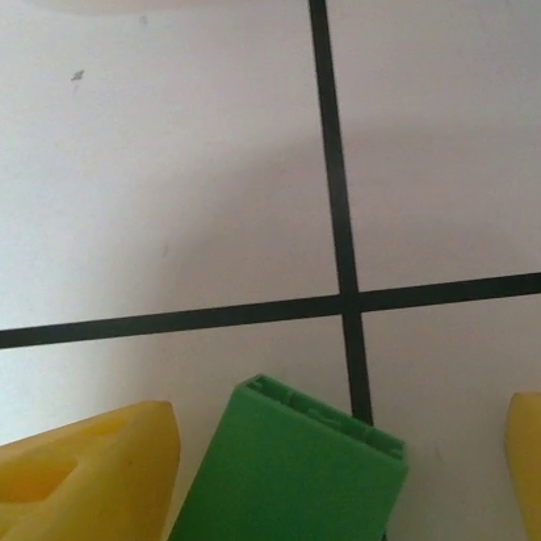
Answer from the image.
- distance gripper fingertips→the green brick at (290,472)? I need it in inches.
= 0.7
